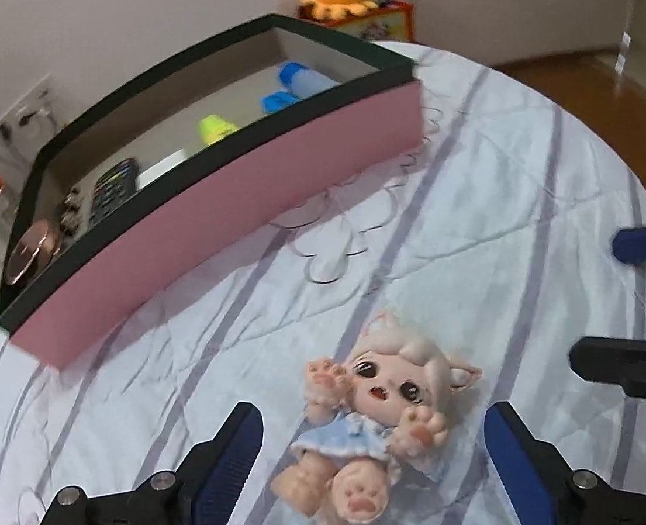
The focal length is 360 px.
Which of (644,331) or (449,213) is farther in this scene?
(449,213)

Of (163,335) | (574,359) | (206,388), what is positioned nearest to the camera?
(574,359)

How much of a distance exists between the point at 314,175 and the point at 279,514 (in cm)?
16.7

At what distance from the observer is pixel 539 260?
14.8cm

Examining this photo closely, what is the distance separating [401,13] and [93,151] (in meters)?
1.021

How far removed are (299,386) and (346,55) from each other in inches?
8.78

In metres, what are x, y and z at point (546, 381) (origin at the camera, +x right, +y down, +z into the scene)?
(0.087, 0.045, 0.115)

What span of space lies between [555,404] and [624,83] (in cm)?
262.7

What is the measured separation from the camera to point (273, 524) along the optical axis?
110 millimetres

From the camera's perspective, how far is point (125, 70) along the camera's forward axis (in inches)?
34.07

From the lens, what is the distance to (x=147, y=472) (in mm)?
131

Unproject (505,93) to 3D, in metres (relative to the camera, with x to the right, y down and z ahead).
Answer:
(0.138, -0.141, 0.238)

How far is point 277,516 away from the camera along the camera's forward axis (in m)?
0.112

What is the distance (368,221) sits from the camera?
18.4cm

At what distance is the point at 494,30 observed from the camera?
1.355m

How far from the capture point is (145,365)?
0.165 metres

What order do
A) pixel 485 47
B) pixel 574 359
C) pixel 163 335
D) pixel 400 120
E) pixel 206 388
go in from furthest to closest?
pixel 485 47 → pixel 400 120 → pixel 163 335 → pixel 206 388 → pixel 574 359

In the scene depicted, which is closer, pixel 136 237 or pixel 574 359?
pixel 574 359

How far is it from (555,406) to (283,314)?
4.87 inches

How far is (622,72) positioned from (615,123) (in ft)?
3.311

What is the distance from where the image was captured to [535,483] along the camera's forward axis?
60 millimetres

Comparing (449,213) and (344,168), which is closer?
(449,213)

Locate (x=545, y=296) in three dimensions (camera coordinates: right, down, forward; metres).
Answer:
(0.098, 0.012, 0.137)
